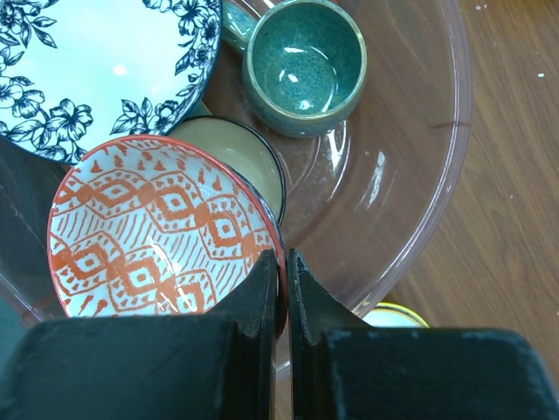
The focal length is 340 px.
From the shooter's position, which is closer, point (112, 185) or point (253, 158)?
point (112, 185)

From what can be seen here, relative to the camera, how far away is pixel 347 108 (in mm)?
272

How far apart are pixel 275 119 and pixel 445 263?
0.247m

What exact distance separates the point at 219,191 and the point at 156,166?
1.16 inches

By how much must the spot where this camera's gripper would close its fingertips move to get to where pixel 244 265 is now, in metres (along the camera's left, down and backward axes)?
(0.020, 0.008, -0.028)

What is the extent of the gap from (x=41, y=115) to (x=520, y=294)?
1.660 ft

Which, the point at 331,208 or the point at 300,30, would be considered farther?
the point at 331,208

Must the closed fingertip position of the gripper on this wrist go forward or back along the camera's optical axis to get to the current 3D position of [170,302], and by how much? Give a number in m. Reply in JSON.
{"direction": "forward", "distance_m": 0.036}

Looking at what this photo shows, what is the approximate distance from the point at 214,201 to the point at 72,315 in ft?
0.278

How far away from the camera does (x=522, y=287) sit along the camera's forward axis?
38.3 centimetres

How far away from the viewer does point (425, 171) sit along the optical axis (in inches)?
14.30

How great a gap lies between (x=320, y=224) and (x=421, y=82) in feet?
0.586

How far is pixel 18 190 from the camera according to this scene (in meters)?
0.337

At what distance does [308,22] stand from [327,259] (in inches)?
9.00

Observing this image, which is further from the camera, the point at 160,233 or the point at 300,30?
the point at 300,30

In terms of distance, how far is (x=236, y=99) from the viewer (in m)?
0.348

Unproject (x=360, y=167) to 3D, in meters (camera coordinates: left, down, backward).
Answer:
(-0.077, -0.050, -0.361)

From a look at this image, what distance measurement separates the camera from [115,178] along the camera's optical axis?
15.2 cm

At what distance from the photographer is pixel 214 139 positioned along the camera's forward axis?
10.82 inches

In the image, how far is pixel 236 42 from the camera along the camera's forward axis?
0.918 feet

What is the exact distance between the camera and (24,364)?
0.032 m

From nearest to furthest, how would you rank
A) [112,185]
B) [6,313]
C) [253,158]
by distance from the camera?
[112,185] < [253,158] < [6,313]

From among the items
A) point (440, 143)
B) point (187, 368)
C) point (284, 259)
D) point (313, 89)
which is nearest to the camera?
point (187, 368)

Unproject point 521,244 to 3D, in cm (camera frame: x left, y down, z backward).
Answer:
(-26.0, 3.2, -37.6)

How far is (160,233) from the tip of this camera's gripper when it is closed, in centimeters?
7.2

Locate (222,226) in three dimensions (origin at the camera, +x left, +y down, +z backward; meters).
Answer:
(0.033, 0.006, -0.177)

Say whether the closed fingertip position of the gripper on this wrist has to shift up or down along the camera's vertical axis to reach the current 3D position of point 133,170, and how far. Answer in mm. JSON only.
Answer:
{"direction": "up", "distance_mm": 38}
